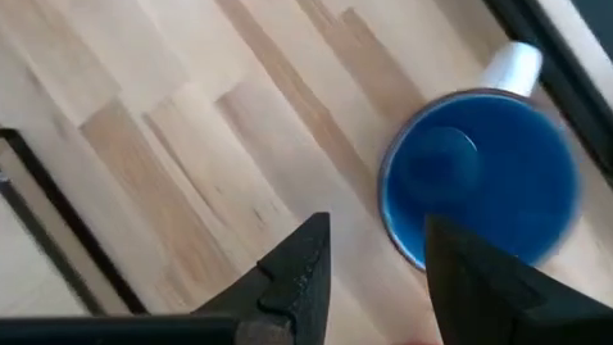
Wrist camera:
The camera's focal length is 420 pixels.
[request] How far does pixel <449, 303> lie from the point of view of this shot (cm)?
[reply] Approx. 8.4cm
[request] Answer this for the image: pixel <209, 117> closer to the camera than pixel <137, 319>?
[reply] No
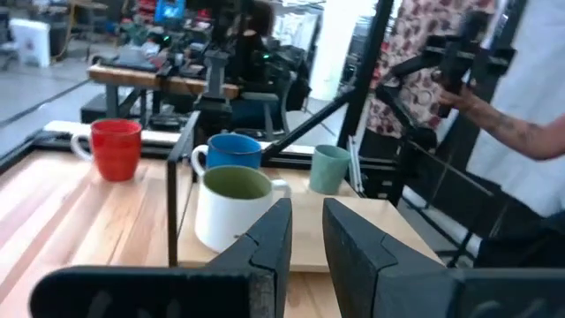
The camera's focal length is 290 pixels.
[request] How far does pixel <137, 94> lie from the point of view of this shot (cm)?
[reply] Approx. 228.1cm
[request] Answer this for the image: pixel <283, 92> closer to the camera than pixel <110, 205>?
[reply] No
